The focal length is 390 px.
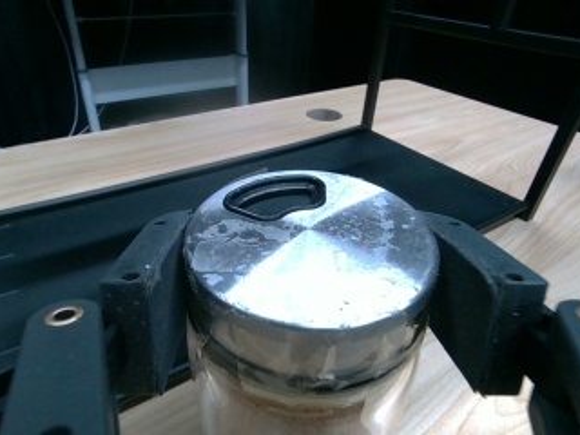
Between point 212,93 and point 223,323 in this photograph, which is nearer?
point 223,323

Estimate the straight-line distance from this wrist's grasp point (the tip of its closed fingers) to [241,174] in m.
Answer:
0.200

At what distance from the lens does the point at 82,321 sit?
0.063 m

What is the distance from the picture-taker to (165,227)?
9.0cm

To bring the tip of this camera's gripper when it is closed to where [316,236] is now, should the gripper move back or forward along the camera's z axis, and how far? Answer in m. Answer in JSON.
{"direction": "back", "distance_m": 0.028}

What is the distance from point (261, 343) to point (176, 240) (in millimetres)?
31

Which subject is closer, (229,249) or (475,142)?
(229,249)

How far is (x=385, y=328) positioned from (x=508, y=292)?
2.2 centimetres

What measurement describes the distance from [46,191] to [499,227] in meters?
0.337

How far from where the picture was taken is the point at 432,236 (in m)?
0.087

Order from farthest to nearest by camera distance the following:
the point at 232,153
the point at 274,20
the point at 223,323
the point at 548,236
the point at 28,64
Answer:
the point at 274,20, the point at 28,64, the point at 232,153, the point at 548,236, the point at 223,323

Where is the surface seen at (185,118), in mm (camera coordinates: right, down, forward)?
(-120, -113, 442)

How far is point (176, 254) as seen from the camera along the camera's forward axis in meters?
0.084

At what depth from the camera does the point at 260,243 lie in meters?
0.082

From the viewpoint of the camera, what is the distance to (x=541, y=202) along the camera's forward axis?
29.9 centimetres

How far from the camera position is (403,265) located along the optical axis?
0.078 meters

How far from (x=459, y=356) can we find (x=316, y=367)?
0.034 meters

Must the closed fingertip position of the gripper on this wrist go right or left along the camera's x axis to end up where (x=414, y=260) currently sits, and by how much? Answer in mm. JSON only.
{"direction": "right", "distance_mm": 22}

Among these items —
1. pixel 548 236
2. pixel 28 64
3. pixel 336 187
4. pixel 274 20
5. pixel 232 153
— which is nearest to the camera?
pixel 336 187

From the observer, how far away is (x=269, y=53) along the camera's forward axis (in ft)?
6.885

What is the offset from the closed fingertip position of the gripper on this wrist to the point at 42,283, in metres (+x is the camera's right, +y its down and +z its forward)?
(-0.126, 0.027, 0.074)

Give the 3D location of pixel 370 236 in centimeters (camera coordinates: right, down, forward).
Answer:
(1.7, 0.4, 8.5)

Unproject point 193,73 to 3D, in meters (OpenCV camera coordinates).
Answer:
(-0.462, -0.685, 1.831)

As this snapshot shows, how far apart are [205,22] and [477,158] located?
1.762m

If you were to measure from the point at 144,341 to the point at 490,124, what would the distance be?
52.4 cm

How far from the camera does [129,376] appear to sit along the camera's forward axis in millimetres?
70

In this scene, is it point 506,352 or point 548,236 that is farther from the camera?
point 548,236
